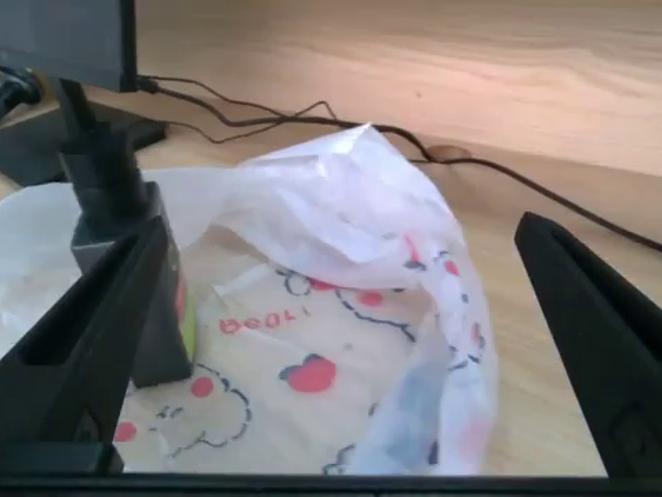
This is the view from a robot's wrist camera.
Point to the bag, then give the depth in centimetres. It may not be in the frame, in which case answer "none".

(353, 193), 33.6 centimeters

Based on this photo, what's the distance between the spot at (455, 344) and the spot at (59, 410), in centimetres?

Roughly 22.6 centimeters.

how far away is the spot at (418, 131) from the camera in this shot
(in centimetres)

The spot at (418, 131) sits about 51.3 centimeters away.

